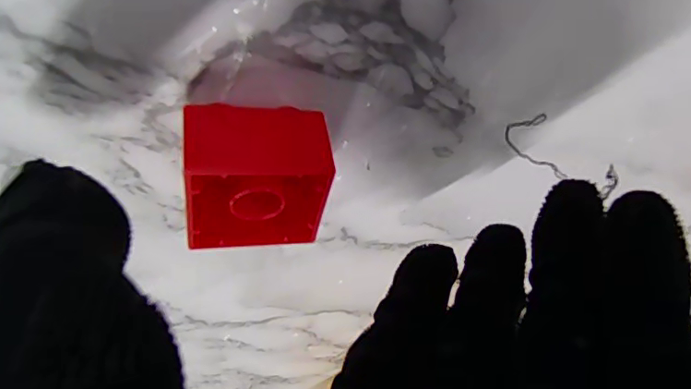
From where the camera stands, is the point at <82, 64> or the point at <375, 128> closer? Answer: The point at <82, 64>.
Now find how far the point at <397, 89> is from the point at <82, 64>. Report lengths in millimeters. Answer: Approximately 69 mm.
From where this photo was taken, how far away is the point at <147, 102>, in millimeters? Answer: Approximately 123 mm.
